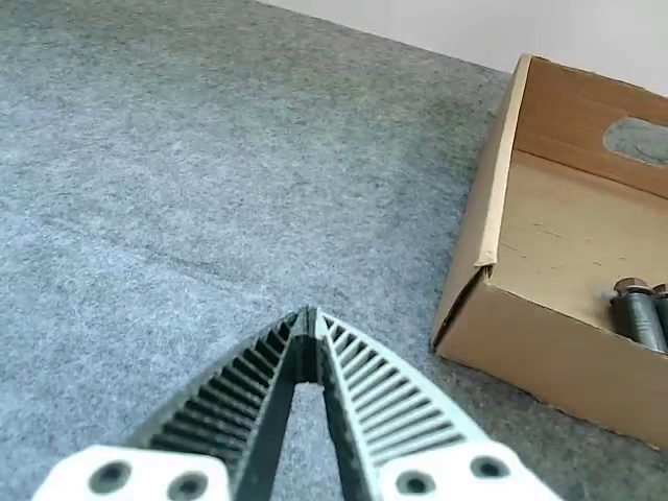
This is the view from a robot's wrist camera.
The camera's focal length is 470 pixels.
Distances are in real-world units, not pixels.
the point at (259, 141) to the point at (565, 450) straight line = 214 mm
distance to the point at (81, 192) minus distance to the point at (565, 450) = 43 mm
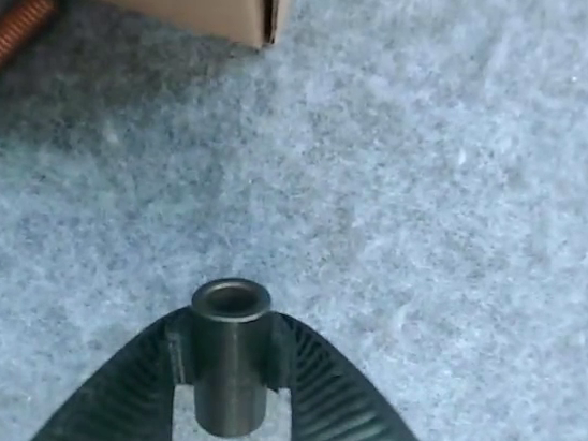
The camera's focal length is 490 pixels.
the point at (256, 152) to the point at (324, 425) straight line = 68 mm
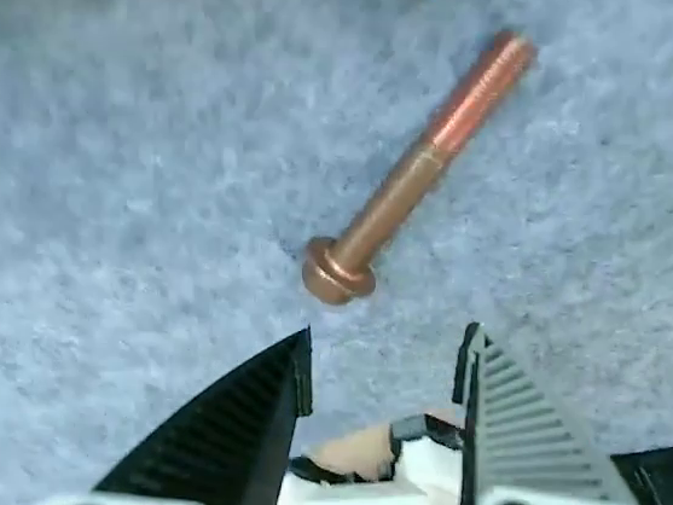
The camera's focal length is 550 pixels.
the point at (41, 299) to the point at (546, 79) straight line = 144 mm
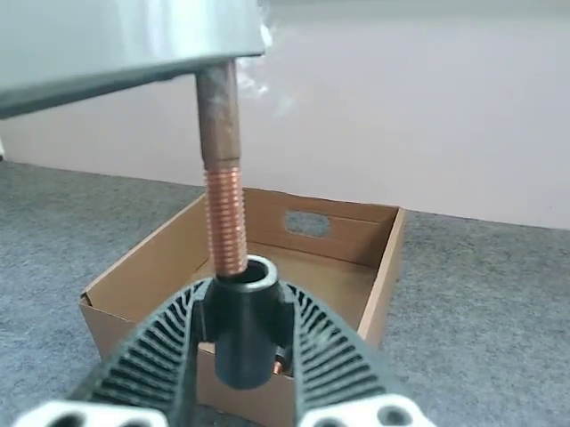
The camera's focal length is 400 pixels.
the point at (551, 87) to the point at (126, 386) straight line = 401 mm
